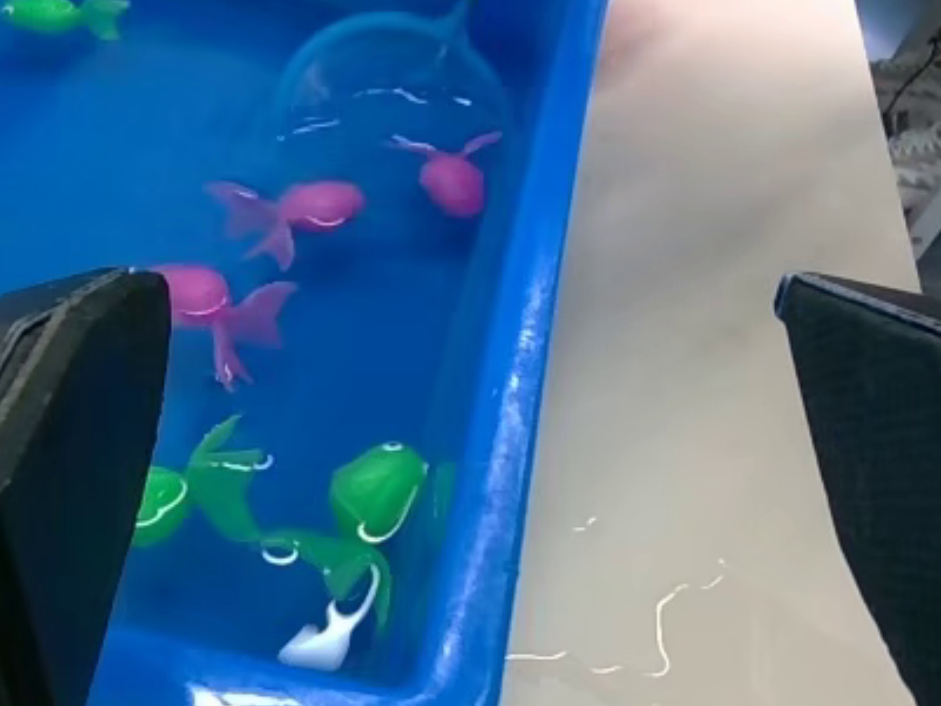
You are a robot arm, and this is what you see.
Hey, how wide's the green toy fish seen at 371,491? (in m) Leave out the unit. 0.017
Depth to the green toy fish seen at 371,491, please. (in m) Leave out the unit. 0.188
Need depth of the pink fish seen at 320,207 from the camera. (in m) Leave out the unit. 0.250
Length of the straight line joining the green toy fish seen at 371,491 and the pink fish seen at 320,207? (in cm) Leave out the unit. 9.3
